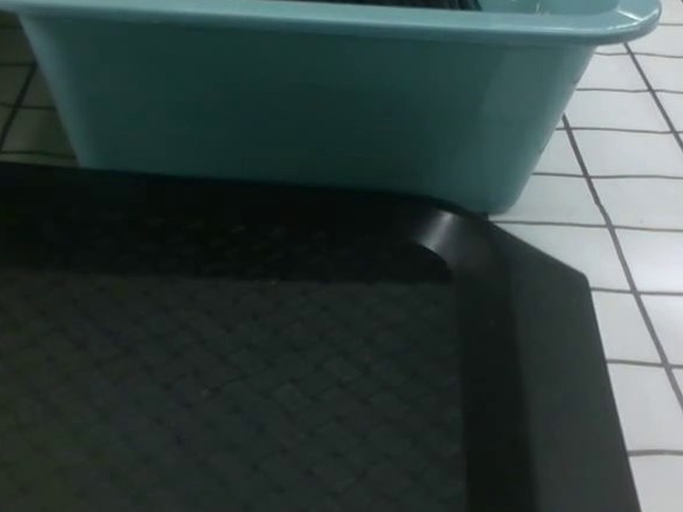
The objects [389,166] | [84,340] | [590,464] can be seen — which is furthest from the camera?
[389,166]

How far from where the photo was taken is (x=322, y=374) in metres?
0.34

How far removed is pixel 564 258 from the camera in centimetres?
40.5

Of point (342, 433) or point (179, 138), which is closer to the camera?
point (342, 433)

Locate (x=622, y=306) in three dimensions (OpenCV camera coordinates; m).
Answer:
(0.101, 0.018, 0.382)

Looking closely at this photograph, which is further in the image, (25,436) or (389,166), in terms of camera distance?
(389,166)

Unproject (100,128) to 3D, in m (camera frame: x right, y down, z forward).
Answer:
(-0.088, -0.046, 0.395)

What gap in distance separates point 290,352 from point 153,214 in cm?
9.2

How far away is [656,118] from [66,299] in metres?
0.29

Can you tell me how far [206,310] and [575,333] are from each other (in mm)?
123

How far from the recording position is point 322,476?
303 millimetres

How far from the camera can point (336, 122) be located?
0.39 metres

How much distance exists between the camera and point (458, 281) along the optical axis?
0.38 meters

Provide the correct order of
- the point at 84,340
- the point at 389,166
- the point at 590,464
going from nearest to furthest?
the point at 590,464 < the point at 84,340 < the point at 389,166

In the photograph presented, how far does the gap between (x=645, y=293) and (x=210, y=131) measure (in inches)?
6.71

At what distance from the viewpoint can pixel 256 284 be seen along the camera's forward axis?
376 millimetres

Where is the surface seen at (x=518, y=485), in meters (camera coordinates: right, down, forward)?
(0.047, 0.061, 0.280)

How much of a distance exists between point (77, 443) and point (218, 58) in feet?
0.45

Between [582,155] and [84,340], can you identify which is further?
[582,155]

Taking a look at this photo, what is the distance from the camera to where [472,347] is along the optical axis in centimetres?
34.9

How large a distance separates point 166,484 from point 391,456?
6.5 centimetres

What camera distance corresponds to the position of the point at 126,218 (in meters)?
0.40

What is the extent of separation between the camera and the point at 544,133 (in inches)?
15.67
